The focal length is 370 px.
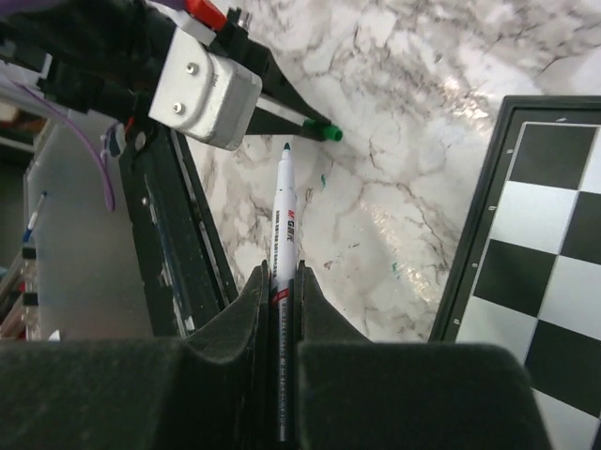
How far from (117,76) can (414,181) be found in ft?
0.726

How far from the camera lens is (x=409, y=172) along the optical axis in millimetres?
279

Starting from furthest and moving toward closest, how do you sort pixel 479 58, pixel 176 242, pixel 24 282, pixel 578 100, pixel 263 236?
pixel 24 282
pixel 176 242
pixel 263 236
pixel 479 58
pixel 578 100

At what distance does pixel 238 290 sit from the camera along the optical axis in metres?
0.378

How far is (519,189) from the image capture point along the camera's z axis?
211 mm

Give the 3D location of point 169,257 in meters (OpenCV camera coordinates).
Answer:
(-0.169, 0.038, 0.467)

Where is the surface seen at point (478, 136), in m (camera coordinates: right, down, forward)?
(0.120, -0.062, 0.251)

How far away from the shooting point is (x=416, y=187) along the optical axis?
0.274 meters

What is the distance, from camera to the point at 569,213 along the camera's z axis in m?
0.193

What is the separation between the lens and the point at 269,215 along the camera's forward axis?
368 mm

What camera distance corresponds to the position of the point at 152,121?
552mm

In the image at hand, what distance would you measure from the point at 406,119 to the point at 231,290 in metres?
0.239

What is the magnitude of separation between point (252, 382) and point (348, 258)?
0.245 meters

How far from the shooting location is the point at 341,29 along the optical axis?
13.63 inches

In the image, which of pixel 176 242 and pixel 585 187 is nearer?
pixel 585 187

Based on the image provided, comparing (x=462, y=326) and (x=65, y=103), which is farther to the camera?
(x=65, y=103)

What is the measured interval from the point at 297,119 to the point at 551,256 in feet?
0.661

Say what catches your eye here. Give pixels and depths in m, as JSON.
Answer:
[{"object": "white pen", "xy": [284, 211], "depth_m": 0.150}]
